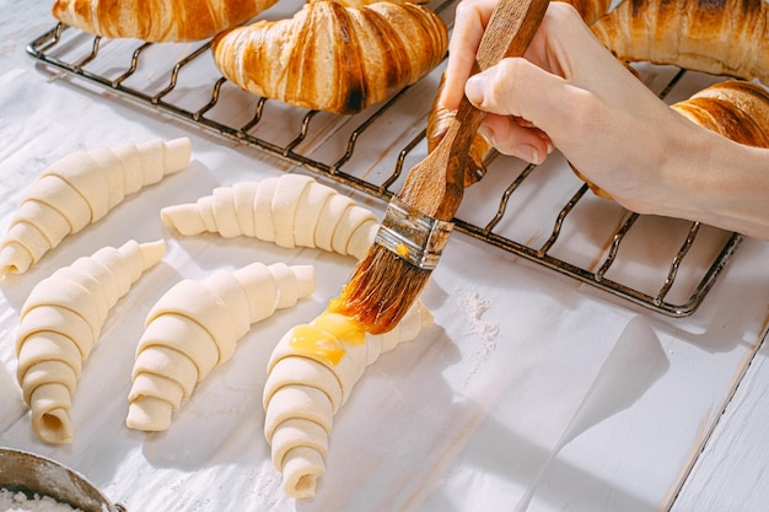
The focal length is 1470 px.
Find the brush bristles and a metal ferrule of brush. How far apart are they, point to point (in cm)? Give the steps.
Brush bristles: pixel (381, 290), depth ≈ 74.5 cm
Metal ferrule of brush: pixel (413, 235), depth ≈ 72.9 cm
Difference across the image ≈ 3.2 cm
Depth difference = 74.5 - 72.9 = 1.6 cm
Distance = √(difference across the image² + depth difference²) = √(3.2² + 1.6²) = 3.6 cm
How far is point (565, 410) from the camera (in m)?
0.767
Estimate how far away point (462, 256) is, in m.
0.856
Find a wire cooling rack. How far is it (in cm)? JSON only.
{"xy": [396, 146], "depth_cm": 93.8}
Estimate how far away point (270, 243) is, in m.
0.856
